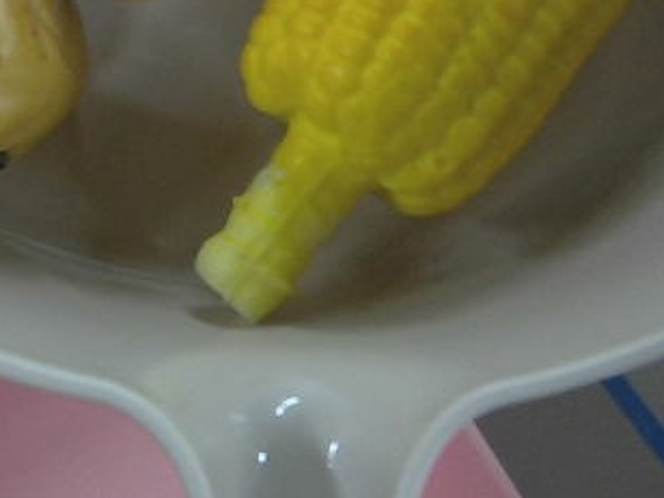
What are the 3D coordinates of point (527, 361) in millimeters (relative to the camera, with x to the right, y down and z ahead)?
(28, 16, 151)

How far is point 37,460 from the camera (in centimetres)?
40.3

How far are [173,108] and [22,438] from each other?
0.26 metres

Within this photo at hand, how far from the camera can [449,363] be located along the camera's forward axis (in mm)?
156

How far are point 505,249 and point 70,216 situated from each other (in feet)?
0.27

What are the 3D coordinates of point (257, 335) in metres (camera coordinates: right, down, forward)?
(-0.012, 0.014, 0.168)

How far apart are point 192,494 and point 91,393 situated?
0.78 inches

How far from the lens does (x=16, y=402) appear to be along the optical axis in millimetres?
406

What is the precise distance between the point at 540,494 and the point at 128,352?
318 millimetres

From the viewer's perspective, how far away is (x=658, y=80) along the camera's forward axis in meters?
0.20

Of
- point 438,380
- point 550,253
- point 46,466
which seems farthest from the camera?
point 46,466

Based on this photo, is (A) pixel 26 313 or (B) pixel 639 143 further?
(B) pixel 639 143

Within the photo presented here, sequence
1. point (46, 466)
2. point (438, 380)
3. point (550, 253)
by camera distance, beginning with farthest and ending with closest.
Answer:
point (46, 466) → point (550, 253) → point (438, 380)

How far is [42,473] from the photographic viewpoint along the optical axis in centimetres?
40.2

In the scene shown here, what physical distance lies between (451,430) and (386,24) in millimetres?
60

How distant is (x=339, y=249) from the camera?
19.1 cm

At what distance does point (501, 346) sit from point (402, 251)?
3.6cm

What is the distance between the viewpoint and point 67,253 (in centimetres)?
18.4

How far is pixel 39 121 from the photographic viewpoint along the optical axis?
0.16 metres

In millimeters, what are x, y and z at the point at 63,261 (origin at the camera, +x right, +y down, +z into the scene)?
(-49, 3, 181)

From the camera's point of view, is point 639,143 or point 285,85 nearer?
point 285,85

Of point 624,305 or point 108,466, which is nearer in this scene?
point 624,305

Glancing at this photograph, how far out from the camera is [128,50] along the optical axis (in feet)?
0.61
